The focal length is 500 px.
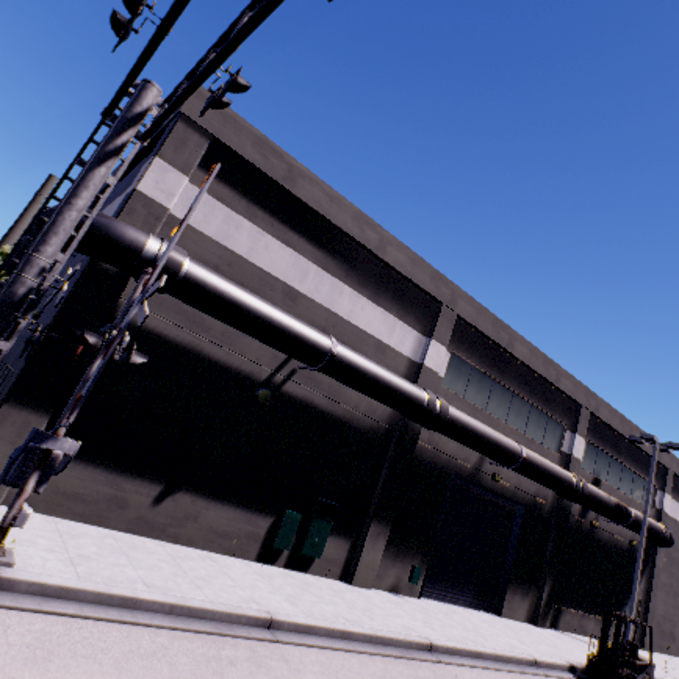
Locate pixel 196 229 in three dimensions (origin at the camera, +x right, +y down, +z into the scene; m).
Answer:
(-3.83, -3.06, 13.62)

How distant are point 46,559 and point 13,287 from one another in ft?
15.6

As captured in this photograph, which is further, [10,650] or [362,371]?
[362,371]

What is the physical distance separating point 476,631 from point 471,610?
143 inches

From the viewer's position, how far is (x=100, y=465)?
12.6 meters

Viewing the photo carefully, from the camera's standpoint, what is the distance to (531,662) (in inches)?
630

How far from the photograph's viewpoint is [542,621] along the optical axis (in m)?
22.7

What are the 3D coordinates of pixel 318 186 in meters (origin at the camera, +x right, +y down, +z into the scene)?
(-0.62, -4.88, 15.43)

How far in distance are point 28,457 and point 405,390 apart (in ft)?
33.6

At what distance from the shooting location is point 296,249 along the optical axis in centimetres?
1540

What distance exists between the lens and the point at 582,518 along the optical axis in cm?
2511

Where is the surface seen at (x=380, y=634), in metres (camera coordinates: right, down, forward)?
(1.04, 6.80, 12.55)

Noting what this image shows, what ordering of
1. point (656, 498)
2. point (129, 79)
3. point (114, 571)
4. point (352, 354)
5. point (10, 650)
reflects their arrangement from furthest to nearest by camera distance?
1. point (656, 498)
2. point (352, 354)
3. point (114, 571)
4. point (129, 79)
5. point (10, 650)

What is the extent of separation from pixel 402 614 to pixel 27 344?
12383 millimetres

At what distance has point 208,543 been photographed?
14.2 meters

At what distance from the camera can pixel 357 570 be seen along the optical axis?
16.8 m

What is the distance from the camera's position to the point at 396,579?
18096mm

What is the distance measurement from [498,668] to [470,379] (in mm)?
9447

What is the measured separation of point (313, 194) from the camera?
1534 centimetres

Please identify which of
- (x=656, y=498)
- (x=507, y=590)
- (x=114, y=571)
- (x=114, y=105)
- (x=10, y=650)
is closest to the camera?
(x=10, y=650)

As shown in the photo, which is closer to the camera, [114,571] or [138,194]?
[114,571]

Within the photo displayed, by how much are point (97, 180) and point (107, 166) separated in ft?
1.14

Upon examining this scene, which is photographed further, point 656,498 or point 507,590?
point 656,498
